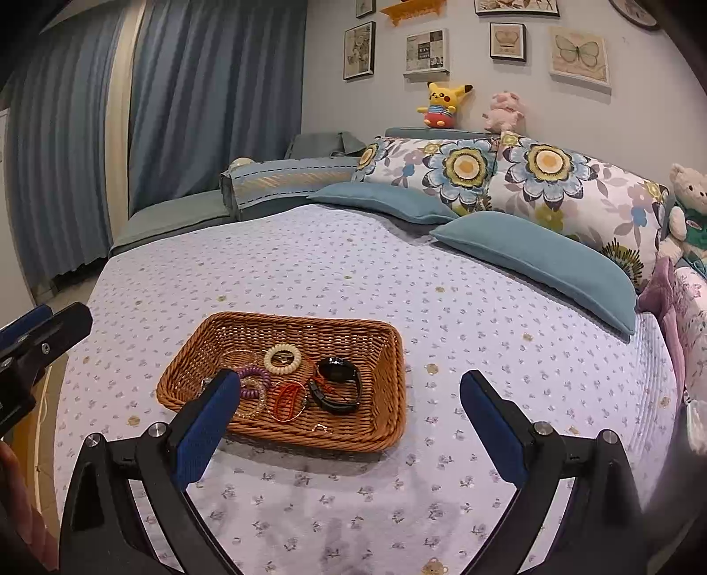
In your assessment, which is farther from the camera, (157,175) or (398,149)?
(157,175)

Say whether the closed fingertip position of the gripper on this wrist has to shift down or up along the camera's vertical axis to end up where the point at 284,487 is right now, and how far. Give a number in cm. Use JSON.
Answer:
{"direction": "down", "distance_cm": 16.2}

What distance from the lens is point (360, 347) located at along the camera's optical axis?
0.378m

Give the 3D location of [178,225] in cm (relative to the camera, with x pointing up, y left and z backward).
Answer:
(35.0, 87.7, -113.6)

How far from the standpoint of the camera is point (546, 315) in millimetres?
472

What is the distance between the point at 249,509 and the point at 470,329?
0.451 m

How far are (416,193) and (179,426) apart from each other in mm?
962

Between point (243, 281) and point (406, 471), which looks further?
point (243, 281)

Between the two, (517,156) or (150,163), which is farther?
(150,163)

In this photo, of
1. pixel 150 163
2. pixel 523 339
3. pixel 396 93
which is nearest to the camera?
pixel 523 339

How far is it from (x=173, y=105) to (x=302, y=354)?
2.300 metres

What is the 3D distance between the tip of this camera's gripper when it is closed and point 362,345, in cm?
25.2

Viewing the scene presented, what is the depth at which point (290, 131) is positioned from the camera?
2.134 metres

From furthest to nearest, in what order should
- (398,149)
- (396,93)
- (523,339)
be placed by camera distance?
(396,93) > (398,149) > (523,339)

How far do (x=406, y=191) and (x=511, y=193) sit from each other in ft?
1.217

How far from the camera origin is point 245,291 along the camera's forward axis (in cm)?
55.8

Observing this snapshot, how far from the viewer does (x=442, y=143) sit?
3.100 feet

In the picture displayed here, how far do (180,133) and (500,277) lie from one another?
2.370 metres

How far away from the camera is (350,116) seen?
1643 millimetres

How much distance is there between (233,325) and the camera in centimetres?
39.2

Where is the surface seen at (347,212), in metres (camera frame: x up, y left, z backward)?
(0.317, 0.017, -1.016)

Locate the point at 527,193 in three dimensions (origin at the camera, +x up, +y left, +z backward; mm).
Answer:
(324, -559, -690)

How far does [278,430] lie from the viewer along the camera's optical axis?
0.228 m

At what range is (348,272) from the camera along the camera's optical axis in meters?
0.651

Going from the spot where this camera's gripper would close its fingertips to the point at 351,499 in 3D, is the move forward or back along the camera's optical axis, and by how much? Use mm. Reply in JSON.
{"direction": "forward", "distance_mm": 85}

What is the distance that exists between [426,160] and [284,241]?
64.4 cm

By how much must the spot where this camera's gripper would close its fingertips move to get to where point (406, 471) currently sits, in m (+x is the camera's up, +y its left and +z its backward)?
(-0.151, -0.057, -0.111)
